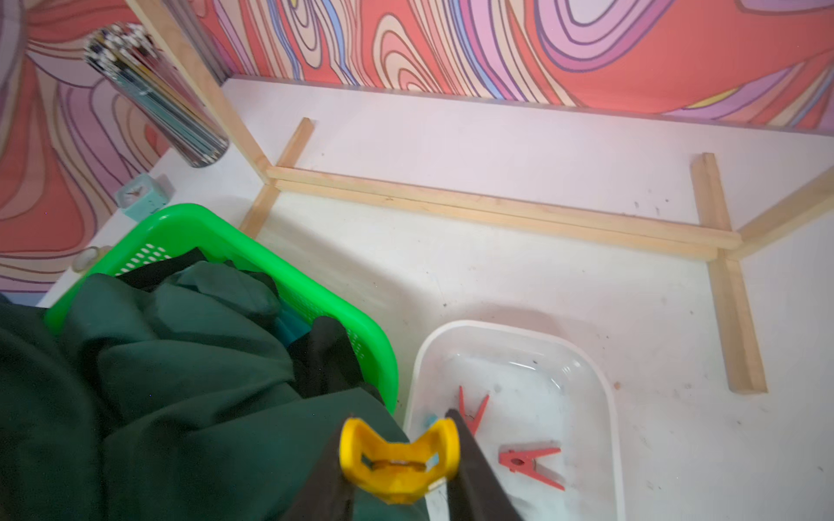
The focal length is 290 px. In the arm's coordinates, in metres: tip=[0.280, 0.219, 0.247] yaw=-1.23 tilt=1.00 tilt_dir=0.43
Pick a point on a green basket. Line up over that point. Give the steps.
Green basket: at (183, 226)
Spot straight below the gripper: (418, 428)
Gap right in the picture ≈ -0.312 m
Gap up in the picture ≈ 0.217 m
Picture right, in the arm's axes = (cos(yaw), sin(yaw)) = (cos(-1.23), sin(-1.23)) = (0.334, -0.942)
Picture up, in the arm's axes = (-sin(yaw), cos(yaw)) = (0.942, 0.334)
Move = gap right * picture right + gap up * picture up = -0.312 * (0.334, -0.942) + 0.217 * (0.942, 0.334) = (0.100, 0.366) m
Goal = tip + move = (0.280, 0.219) + (0.100, 0.366) = (0.380, 0.585) m
Distance to move = sqrt(0.100^2 + 0.366^2) = 0.379 m
Lined up to begin with (within 0.02 m)? 0.379 >= 0.02, so no
